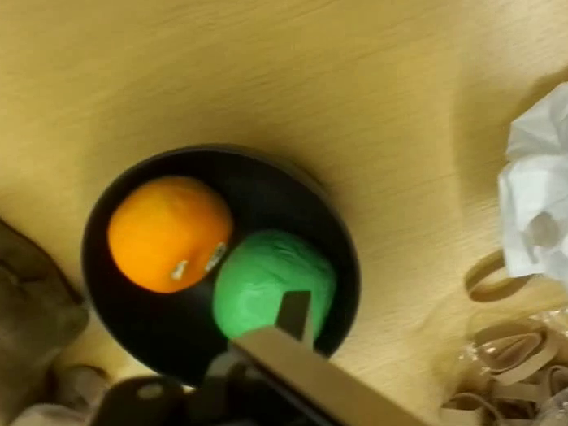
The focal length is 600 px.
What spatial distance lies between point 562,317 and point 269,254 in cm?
22.6

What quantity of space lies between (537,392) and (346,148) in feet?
0.753

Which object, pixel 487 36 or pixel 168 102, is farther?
pixel 168 102

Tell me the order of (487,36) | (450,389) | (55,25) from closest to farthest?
(487,36) < (55,25) < (450,389)

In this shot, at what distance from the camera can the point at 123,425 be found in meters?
0.097

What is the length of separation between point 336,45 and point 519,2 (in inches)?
4.46

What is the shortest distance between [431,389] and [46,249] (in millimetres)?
313

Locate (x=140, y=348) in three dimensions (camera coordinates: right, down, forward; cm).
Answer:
(-9.2, 8.8, 40.2)

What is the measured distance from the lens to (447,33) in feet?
1.185

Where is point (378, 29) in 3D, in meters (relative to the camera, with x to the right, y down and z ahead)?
(0.059, -0.113, 0.366)

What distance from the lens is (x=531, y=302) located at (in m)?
0.422

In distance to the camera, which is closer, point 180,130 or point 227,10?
point 227,10

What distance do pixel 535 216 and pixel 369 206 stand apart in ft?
0.411

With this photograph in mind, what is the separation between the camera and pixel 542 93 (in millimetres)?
365

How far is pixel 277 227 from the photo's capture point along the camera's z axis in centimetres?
42.4

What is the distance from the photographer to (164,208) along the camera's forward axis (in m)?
0.361

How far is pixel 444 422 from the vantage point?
44.0 cm

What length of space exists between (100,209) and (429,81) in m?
0.220

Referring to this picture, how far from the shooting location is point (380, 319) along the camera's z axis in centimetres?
44.9

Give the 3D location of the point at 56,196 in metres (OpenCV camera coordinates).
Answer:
(-0.157, -0.011, 0.443)

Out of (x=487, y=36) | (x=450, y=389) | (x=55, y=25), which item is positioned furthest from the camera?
(x=450, y=389)

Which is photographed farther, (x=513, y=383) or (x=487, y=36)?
(x=513, y=383)

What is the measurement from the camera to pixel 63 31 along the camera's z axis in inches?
15.52
